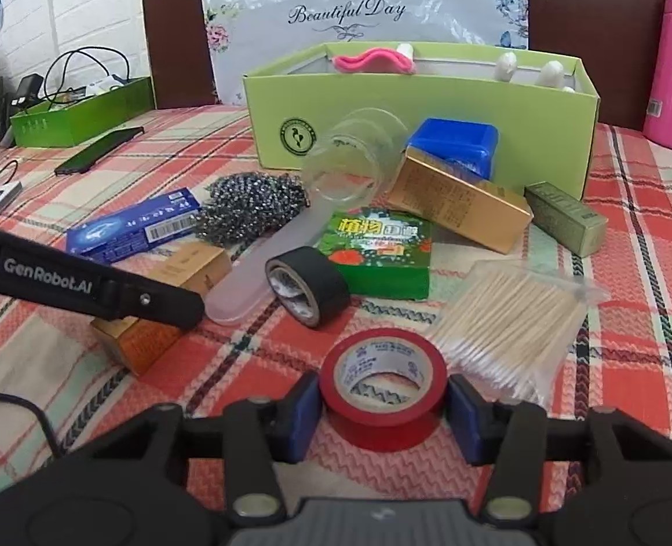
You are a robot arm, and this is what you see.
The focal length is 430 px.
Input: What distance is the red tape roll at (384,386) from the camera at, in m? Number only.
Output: 0.148
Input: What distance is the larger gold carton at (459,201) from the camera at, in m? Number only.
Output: 0.235
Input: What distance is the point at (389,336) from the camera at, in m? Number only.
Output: 0.146
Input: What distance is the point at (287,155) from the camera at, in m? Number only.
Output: 0.365
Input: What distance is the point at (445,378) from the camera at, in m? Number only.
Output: 0.130
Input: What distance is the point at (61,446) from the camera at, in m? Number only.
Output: 0.157
